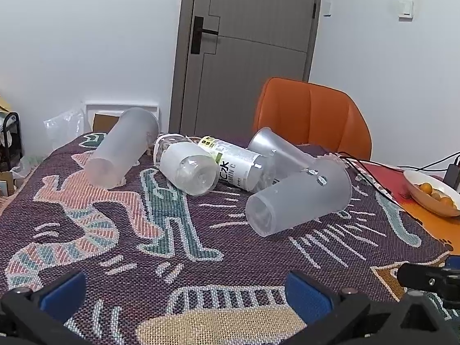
Question: Turning the picture 90 degrees clockwise into portrait, which half would hold the frosted plastic cup at (134, 132), the top or bottom?
Answer: top

Question: To drag the frosted plastic cup at (134, 132) away from the centre of the photo, which way should it be pulled, right or left?
Answer: left

